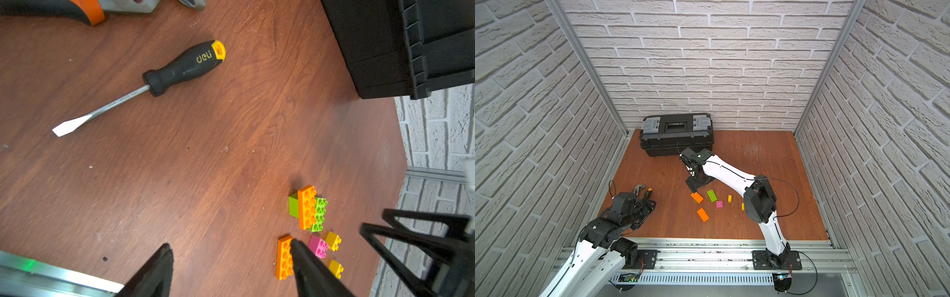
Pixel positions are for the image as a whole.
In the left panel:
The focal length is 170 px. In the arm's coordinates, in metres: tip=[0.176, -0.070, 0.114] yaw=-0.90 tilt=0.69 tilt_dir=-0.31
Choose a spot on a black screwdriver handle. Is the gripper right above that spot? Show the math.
Black screwdriver handle: pixel (184, 67)
Spot straight below the gripper: (178, 189)
Gap right in the picture ≈ 0.004 m
Gap up in the picture ≈ 0.119 m
Picture right, in the arm's axes = (cos(yaw), sin(yaw)) = (cos(-0.90), sin(-0.90)) = (0.622, -0.783)
Picture up, in the arm's axes = (-sin(yaw), cos(yaw)) = (0.783, 0.622)
Move = gap right × picture right + gap up × picture up = 0.004 × (0.622, -0.783) + 0.119 × (0.783, 0.622) = (0.096, 0.071) m
Goal = tip + move = (0.176, -0.070) + (0.096, 0.071) = (0.272, 0.001) m
Distance to move = √(0.096² + 0.071²) = 0.119 m
Lined up (within 0.02 m)? 0.119 ≥ 0.02, so no
